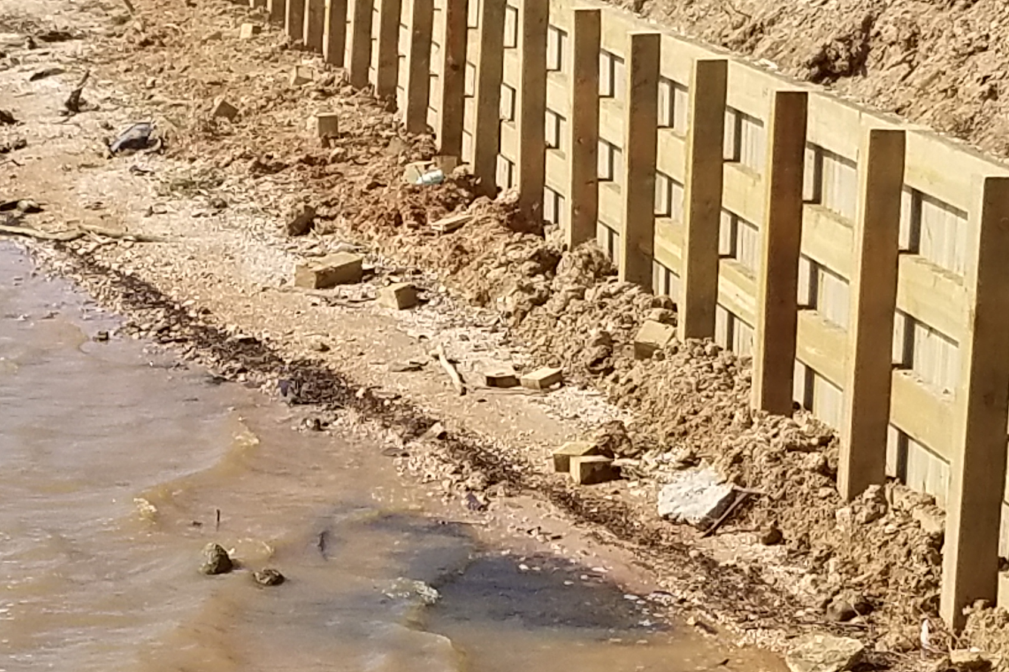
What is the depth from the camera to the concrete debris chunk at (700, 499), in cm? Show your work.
Edges: (656, 499), (741, 499)
Physical size across the line of sight ≈ 32.0 cm
Size in the image = 741 - 656 = 85 px
Focal length ≈ 2430 px
Distance = focal length * physical size / size in the image = 2430 * 32.0 / 85 = 914.8 cm
